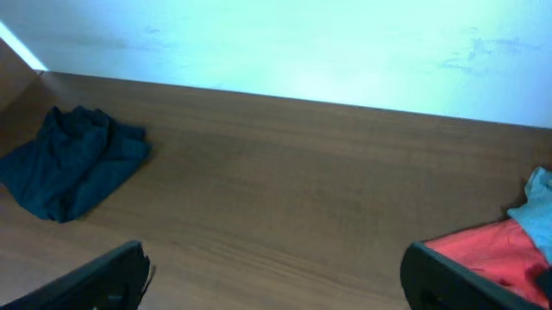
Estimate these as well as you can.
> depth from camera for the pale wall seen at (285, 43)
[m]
0.596
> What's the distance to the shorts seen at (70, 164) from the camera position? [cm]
61.9
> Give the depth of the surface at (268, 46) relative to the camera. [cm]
61.2
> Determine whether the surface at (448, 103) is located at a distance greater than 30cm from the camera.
yep
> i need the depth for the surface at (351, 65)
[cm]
59.5
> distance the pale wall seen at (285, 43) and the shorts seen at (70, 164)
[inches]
21.4
